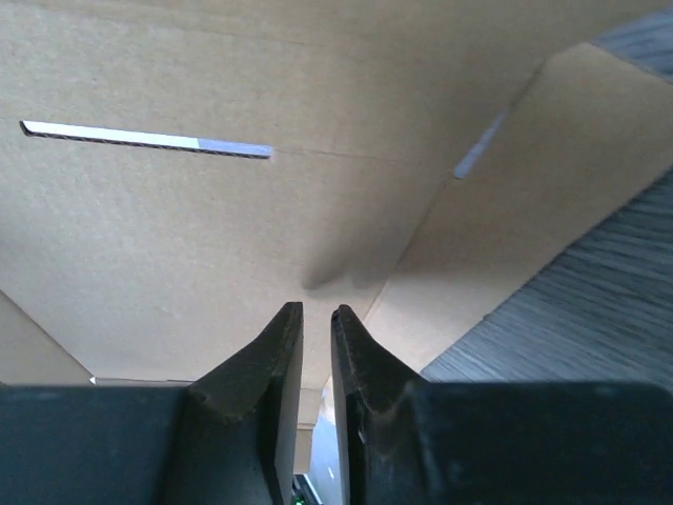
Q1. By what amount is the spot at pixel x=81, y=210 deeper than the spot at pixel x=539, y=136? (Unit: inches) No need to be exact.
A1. My estimate is 1 inch.

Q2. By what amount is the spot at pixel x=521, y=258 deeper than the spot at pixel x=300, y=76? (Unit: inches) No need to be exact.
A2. My estimate is 1 inch.

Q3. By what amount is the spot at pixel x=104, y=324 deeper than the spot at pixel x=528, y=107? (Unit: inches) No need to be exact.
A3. My estimate is 4 inches.

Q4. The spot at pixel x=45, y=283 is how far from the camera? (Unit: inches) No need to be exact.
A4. It's roughly 6 inches from the lens.

